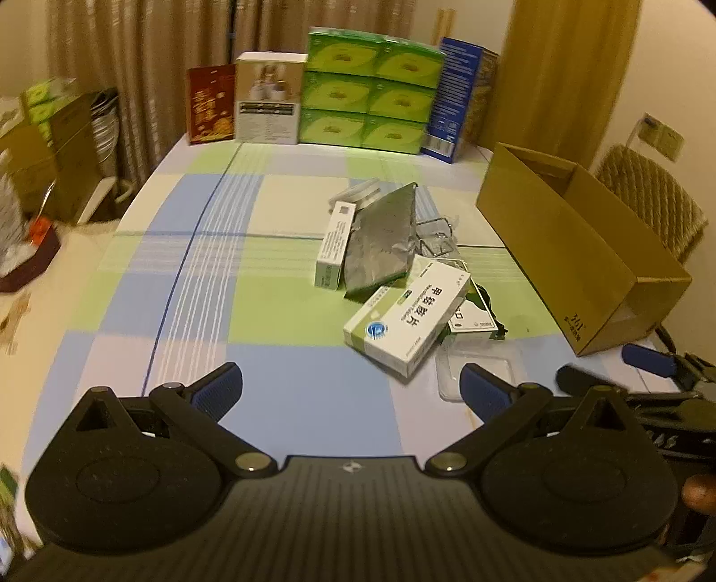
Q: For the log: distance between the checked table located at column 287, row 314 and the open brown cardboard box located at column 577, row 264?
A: ~0.345m
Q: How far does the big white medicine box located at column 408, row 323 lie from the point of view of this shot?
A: ~0.293m
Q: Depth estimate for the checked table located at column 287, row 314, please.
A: ~0.337m
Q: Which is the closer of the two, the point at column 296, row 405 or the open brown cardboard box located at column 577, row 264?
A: the point at column 296, row 405
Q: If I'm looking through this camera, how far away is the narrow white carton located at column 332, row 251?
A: ~0.359m
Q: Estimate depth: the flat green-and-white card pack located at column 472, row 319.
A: ~0.324m
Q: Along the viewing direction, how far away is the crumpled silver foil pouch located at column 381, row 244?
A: ~0.353m
